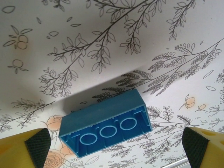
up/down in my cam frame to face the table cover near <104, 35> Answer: Up
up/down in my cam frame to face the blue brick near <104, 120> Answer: Up
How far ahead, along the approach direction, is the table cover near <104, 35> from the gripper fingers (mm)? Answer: 22 millimeters
